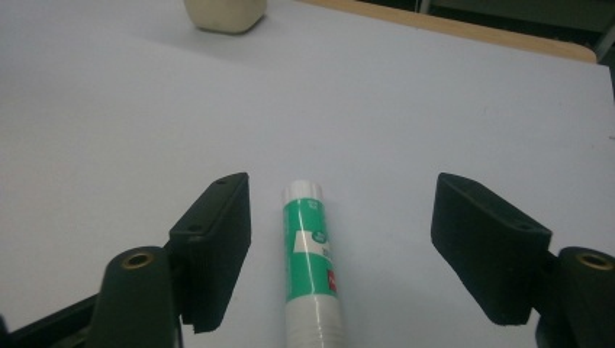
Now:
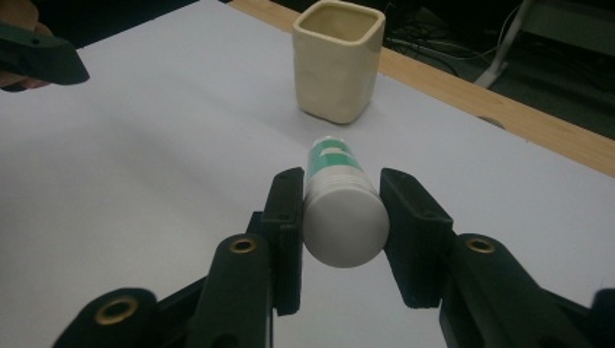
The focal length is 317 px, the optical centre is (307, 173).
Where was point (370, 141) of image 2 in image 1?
[267, 43]
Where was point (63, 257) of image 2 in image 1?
out of view
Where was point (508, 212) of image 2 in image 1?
[400, 75]
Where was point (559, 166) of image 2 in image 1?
[445, 41]
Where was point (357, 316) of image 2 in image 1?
[250, 165]
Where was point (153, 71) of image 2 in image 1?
[33, 17]
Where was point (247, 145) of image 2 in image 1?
[138, 60]
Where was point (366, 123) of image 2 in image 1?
[263, 32]
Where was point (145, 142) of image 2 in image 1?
[20, 69]
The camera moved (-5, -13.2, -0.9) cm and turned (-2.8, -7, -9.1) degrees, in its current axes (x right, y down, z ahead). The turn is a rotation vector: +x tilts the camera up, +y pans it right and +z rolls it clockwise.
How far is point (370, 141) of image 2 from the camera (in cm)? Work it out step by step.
Match in image 1: (267, 43)
Lens distortion: small
With the camera's turn undone = (267, 43) rotated by (2.8, 7, 9.1) degrees = (328, 23)
Shift in y = 23 - 141 = -118 px
Pixels from centre = 23 - 173 = -150 px
Depth = (focal length * move down - pixels from centre * move ahead) / shift = (317 * (-13.2) - (-150) * (-0.9)) / (-118) = (-4184.4 - 135) / (-118) = -4319.4 / (-118) = 36.6 cm
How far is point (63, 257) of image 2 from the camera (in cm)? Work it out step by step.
Match in image 1: out of view, so can't triangulate
Estimated depth ≈ 27.1 cm
